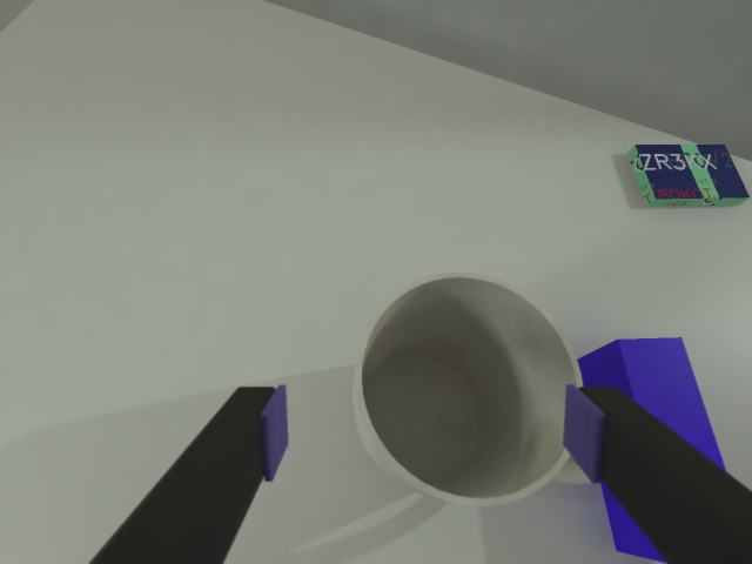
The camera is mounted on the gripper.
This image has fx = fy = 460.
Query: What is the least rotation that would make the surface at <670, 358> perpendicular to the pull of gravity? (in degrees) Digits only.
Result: 0
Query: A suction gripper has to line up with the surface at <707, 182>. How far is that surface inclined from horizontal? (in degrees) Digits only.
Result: 0
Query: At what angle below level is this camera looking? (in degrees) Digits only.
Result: 66
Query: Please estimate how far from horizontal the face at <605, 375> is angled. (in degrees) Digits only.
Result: 90
